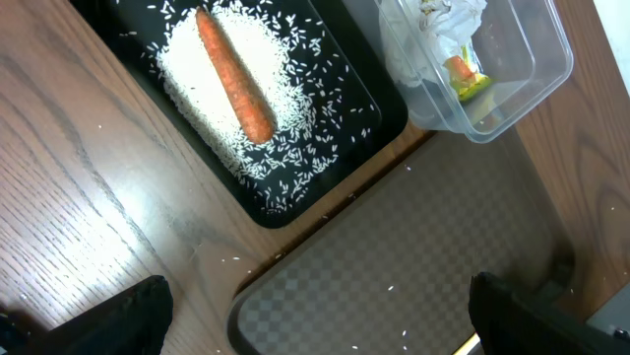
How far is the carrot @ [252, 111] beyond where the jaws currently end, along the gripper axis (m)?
It's 0.216 metres.
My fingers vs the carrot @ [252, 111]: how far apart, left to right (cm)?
That's 5.9 centimetres left.
